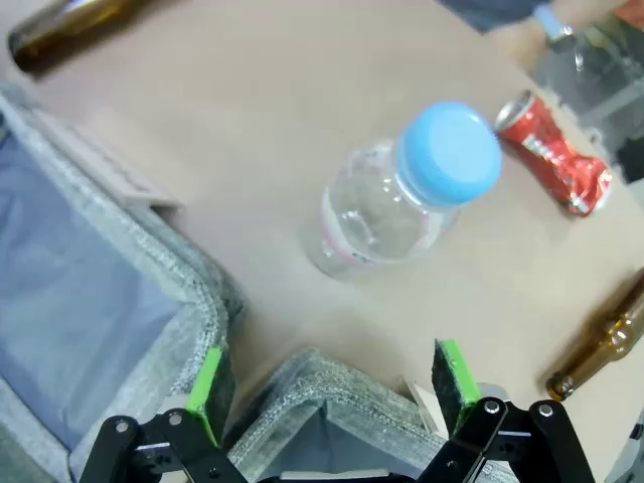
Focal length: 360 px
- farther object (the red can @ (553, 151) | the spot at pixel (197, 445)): The red can @ (553, 151)
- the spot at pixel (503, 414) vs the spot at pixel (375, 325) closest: The spot at pixel (503, 414)
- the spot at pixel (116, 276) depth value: 22.7 centimeters
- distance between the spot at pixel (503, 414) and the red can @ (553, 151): 26.4 centimeters
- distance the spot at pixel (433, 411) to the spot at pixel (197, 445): 18.9 centimeters
